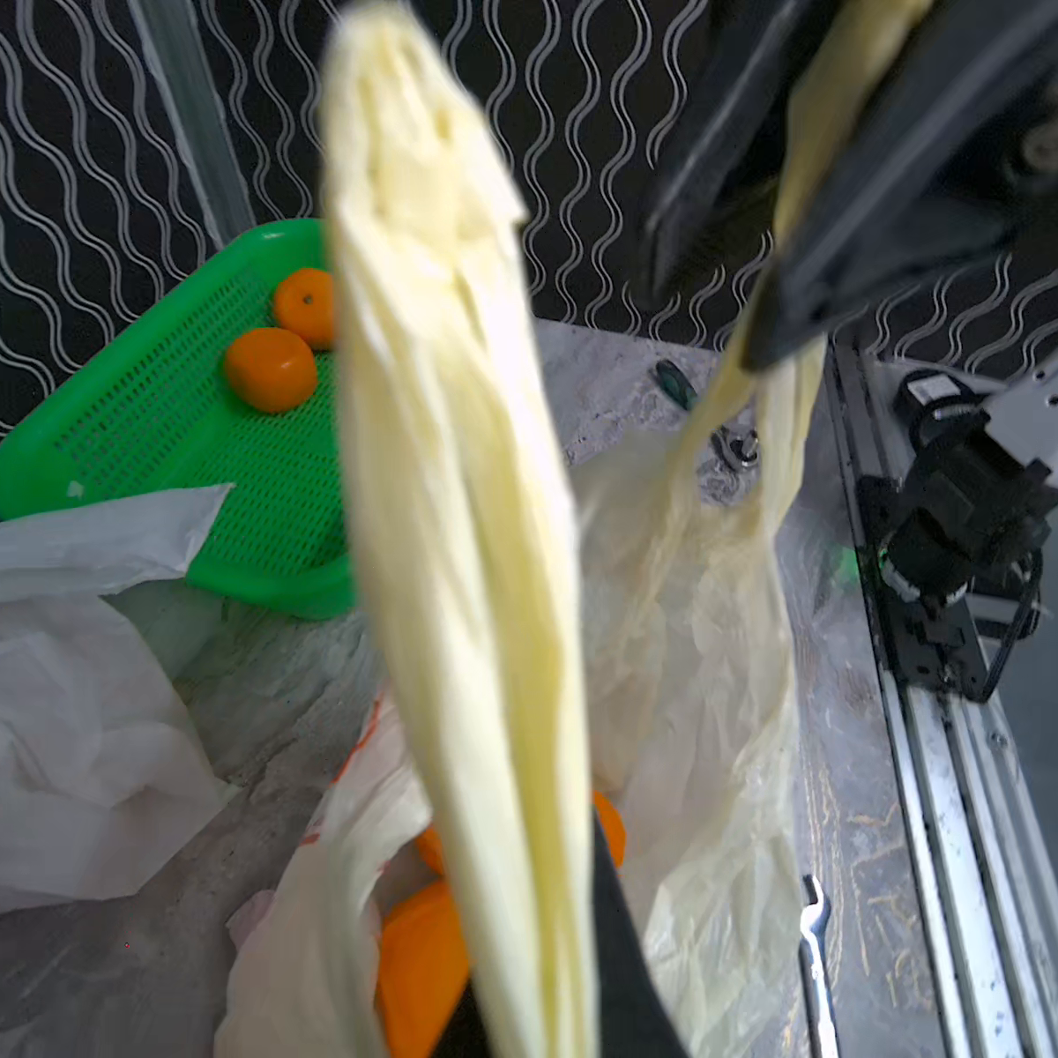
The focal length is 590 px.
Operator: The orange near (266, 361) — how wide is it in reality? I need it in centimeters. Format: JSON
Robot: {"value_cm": 7.4}
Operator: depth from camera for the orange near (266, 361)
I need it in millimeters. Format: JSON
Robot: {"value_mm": 532}
